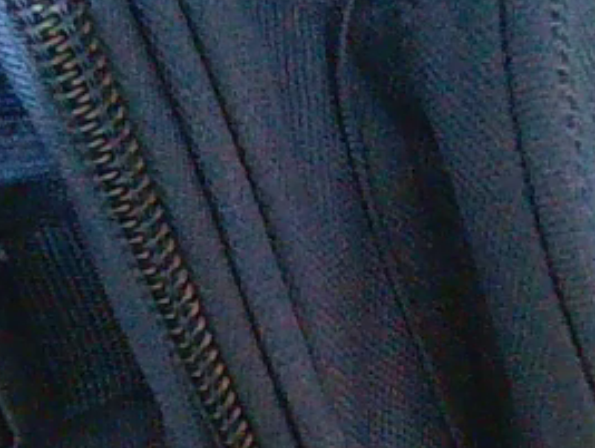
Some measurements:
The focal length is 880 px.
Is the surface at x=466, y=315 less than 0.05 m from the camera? no
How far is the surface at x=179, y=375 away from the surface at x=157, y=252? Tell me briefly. Approximately 0.012 m.
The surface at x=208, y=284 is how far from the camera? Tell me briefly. 0.081 m, roughly.
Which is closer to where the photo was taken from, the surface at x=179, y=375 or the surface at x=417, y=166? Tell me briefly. That would be the surface at x=179, y=375.
